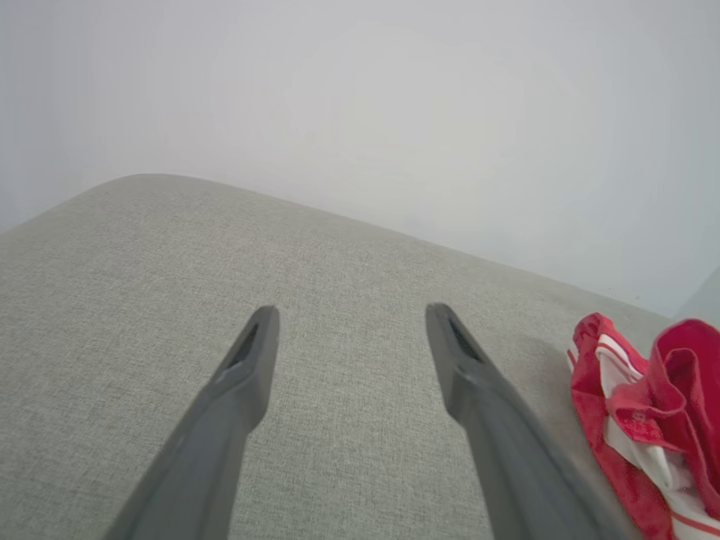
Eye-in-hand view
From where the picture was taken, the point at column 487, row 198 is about 66 centimeters away.
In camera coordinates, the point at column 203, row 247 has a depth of 34 centimeters.
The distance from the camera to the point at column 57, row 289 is 25 centimeters.
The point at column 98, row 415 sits 19 centimeters from the camera.
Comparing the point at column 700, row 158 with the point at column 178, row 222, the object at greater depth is the point at column 700, row 158.
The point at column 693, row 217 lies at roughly 65 centimeters from the camera.
